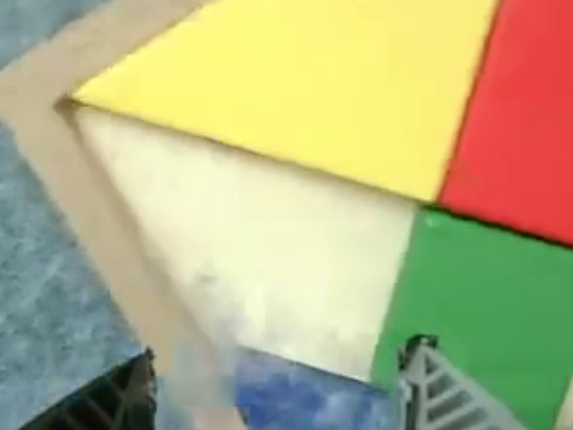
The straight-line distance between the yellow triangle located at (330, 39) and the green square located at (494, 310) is 6 centimeters.
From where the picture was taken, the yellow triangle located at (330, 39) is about 16 centimeters away.
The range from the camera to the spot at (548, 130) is 16 centimeters.
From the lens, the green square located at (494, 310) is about 17 centimeters away.
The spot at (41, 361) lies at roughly 18 centimeters from the camera.
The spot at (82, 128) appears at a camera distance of 17 centimeters.
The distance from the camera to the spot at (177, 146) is 17 centimeters.
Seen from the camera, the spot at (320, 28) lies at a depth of 16 centimeters.
